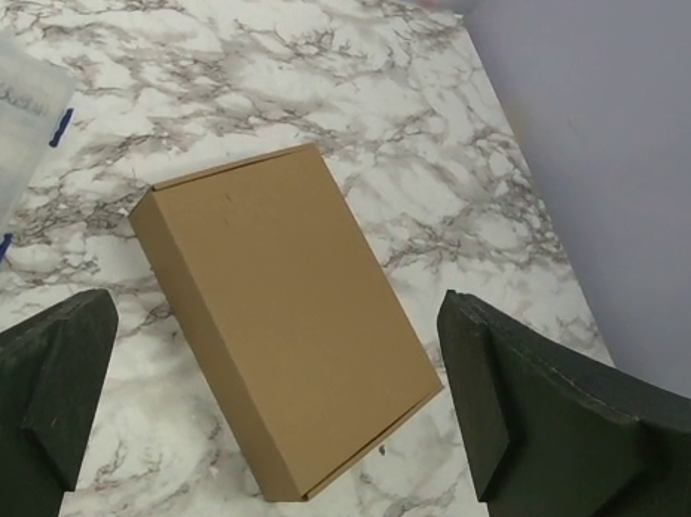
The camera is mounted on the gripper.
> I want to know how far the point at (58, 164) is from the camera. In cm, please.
Somewhere near 45.9cm.
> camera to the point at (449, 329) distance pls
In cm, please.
Estimated at 15.3cm.
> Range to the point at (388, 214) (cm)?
67.9cm.
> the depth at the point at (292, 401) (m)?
Looks like 0.444m.
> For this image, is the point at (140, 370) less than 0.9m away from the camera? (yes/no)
yes
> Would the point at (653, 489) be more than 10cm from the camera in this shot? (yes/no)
no
